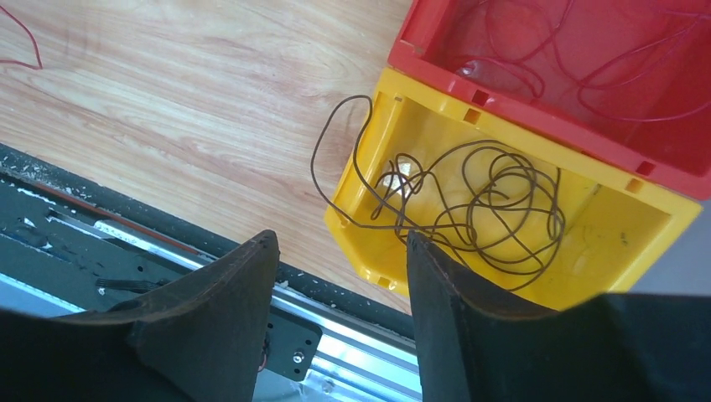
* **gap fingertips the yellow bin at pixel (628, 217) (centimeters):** 17.7
